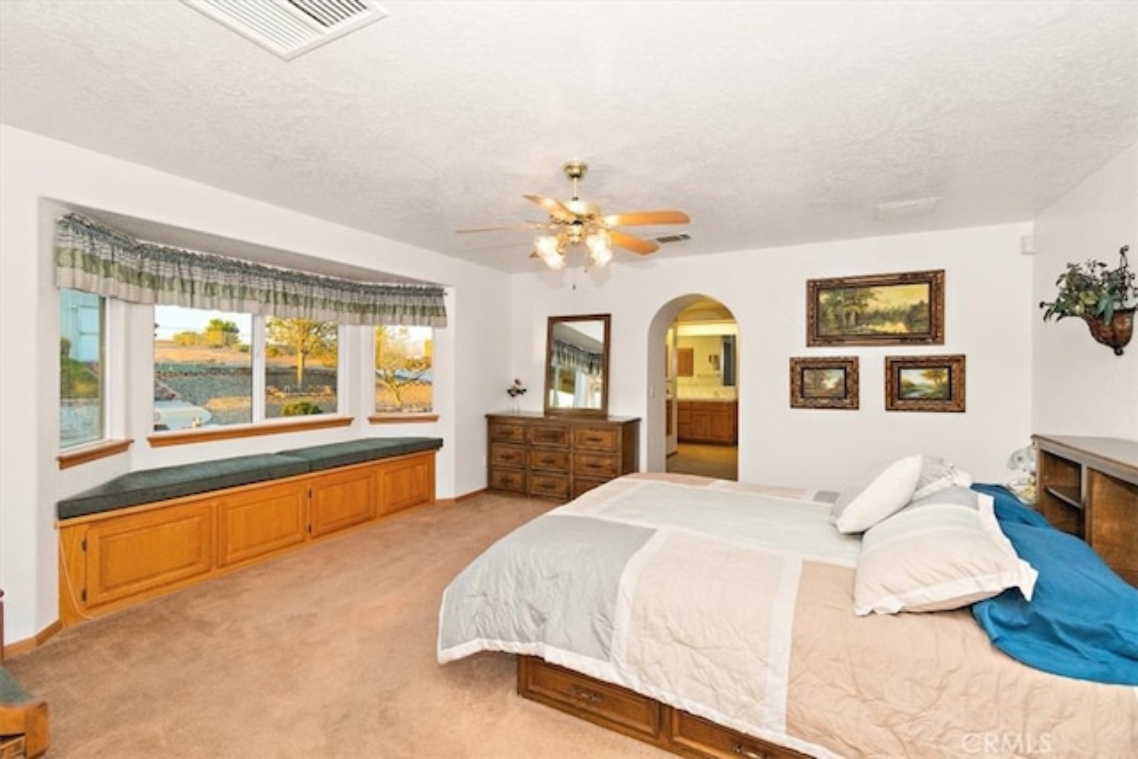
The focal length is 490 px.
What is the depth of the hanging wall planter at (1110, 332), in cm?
259.2
